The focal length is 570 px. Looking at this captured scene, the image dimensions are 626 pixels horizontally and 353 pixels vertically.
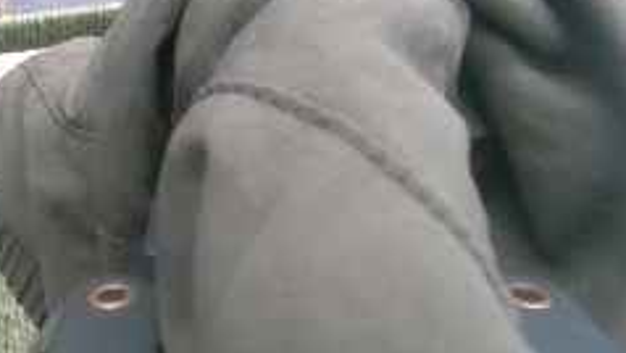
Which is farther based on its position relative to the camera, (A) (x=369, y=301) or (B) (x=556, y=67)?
(B) (x=556, y=67)

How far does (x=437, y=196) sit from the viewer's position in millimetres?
72

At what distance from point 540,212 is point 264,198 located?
71 millimetres

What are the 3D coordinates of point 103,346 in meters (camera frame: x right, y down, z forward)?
(-0.028, 0.023, 0.074)

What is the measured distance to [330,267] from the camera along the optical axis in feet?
0.21

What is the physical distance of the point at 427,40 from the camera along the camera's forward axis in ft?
0.31

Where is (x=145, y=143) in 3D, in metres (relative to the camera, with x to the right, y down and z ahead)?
(-0.034, -0.007, 0.112)

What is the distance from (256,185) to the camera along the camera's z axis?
7.0cm

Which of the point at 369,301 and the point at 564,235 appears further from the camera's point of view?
the point at 564,235

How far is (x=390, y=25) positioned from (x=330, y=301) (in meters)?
0.05

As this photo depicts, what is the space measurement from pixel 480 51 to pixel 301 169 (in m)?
0.06

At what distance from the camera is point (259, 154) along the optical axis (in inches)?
2.84

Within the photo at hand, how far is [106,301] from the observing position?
0.09 metres

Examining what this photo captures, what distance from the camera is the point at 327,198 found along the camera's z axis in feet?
0.22

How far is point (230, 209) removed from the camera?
0.07m

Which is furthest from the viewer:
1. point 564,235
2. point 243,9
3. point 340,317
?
point 564,235

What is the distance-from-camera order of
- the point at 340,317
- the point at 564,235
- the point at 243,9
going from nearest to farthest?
the point at 340,317 → the point at 243,9 → the point at 564,235

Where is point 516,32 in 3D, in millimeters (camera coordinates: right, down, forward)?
(36, -26, 109)

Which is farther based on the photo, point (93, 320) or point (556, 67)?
point (556, 67)

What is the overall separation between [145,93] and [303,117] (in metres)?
0.05

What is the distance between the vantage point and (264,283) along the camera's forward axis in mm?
63

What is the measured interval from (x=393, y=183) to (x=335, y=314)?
18mm
